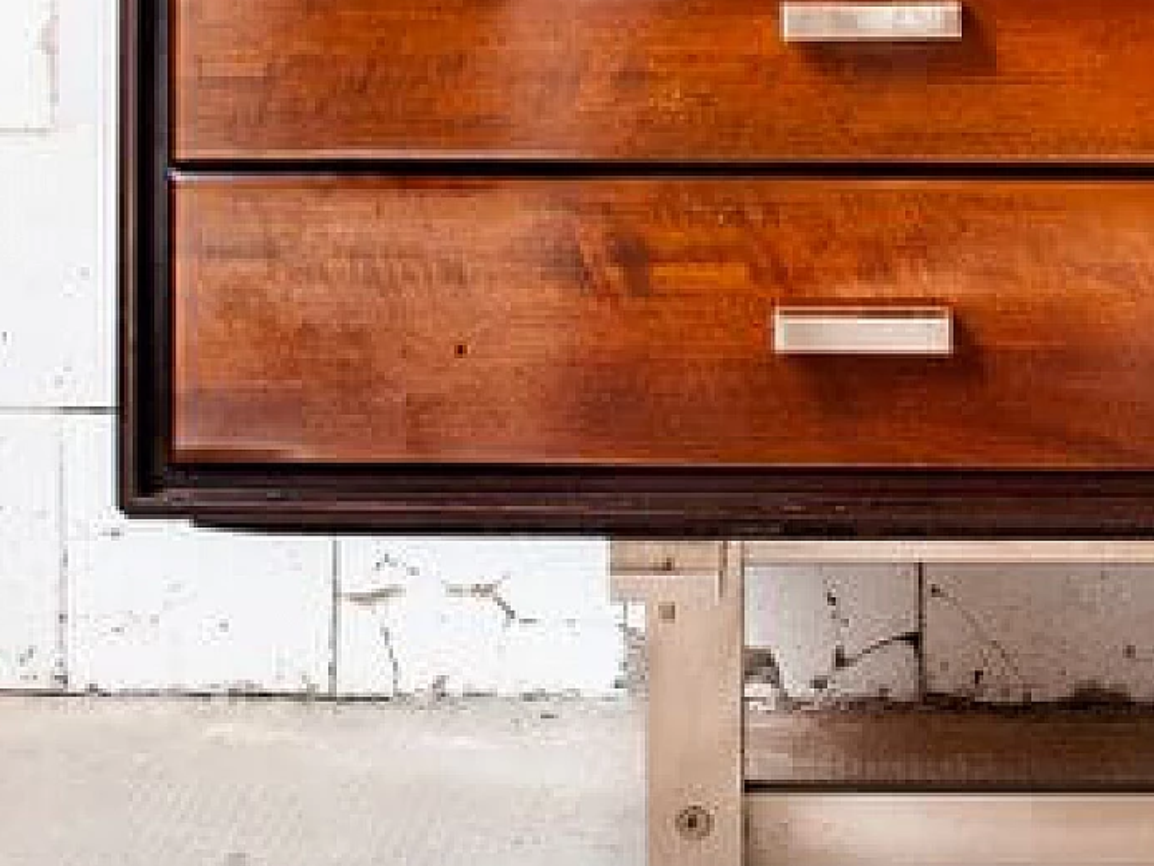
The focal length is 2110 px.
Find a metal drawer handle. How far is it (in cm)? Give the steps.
Pixel: (863, 332)
Edges: (773, 332), (950, 332)
Size in the image = 950 - 773 = 177 px
Physical size ≈ 8.8 cm
Depth = focal length * physical size / size in the image = 2110 * 8.8 / 177 = 104.9 cm
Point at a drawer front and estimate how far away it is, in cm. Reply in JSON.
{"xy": [859, 324], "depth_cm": 105.3}
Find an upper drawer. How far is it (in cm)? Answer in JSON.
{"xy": [1010, 80], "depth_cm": 106.4}
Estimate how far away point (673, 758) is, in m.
1.222
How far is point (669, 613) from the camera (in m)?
1.203
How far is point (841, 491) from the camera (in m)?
1.073
